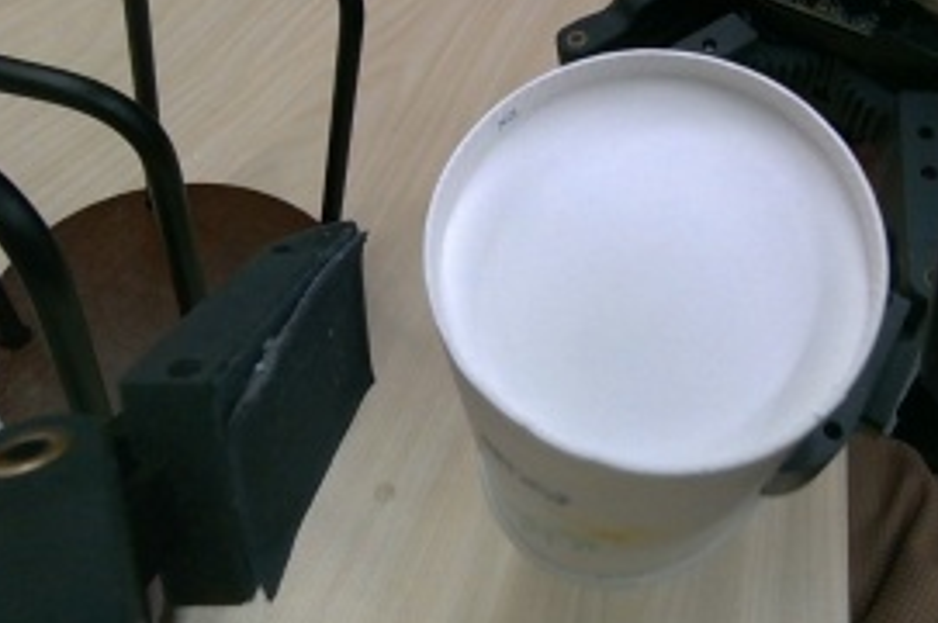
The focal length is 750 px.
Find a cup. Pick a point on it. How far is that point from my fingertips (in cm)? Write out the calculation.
Where the fingertips would meet: pixel (639, 265), depth ≈ 11.4 cm
Cup: pixel (659, 268), depth ≈ 8.5 cm
Forward = object depth - fingertip depth = 8.5 - 11.4 = -2.9 cm
Right of the fingertips ≈ 0.0 cm
Down from the fingertips ≈ -0.1 cm
Straight-line distance = √(forward² + right² + down²) = √((-2.9)² + 0.0² + (-0.1)²) = 2.9 cm
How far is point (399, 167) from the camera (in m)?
0.33
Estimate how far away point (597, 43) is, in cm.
16.9
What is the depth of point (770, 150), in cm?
9.0
